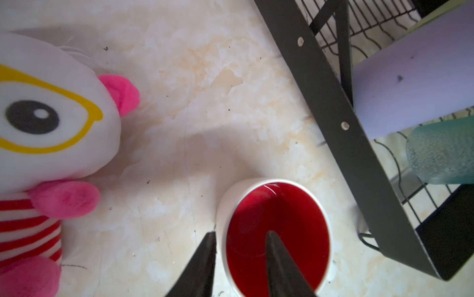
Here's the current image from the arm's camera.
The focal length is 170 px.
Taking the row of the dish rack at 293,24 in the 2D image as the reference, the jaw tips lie below it.
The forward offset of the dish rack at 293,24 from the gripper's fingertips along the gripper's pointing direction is 14.9 cm.
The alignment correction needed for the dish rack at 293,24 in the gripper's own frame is 5.7 cm to the right and 11.7 cm up.
